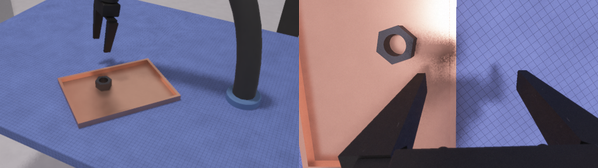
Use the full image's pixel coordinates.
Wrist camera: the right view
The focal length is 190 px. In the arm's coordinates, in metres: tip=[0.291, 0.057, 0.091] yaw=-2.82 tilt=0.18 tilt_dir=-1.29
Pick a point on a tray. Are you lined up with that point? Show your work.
Tray: pixel (347, 41)
Where the gripper would land: (466, 63)
Gap right in the picture: about -0.142 m
Gap up in the picture: about 0.032 m
Picture right, in the arm's axes = (cos(yaw), sin(yaw)) = (cos(-2.82), sin(-2.82)) = (-0.949, -0.316)
Picture up, in the arm's axes = (-sin(yaw), cos(yaw)) = (0.316, -0.949)
Move = gap right * picture right + gap up * picture up = -0.142 * (-0.949, -0.316) + 0.032 * (0.316, -0.949) = (0.145, 0.015) m
Goal = tip + move = (0.291, 0.057) + (0.145, 0.015) = (0.436, 0.072) m
Distance to move = sqrt(0.145^2 + 0.015^2) = 0.146 m
Lined up (within 0.02 m)? 0.146 >= 0.02, so no
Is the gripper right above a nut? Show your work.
Nut: pixel (387, 49)
Where the gripper would land: (466, 63)
Gap right in the picture: about -0.092 m
Gap up in the picture: about 0.022 m
Picture right, in the arm's axes = (cos(yaw), sin(yaw)) = (cos(-2.82), sin(-2.82)) = (-0.949, -0.316)
Picture up, in the arm's axes = (-sin(yaw), cos(yaw)) = (0.316, -0.949)
Move = gap right * picture right + gap up * picture up = -0.092 * (-0.949, -0.316) + 0.022 * (0.316, -0.949) = (0.094, 0.008) m
Goal = tip + move = (0.291, 0.057) + (0.094, 0.008) = (0.385, 0.065) m
Distance to move = sqrt(0.094^2 + 0.008^2) = 0.094 m
Lined up (within 0.02 m)? 0.094 >= 0.02, so no
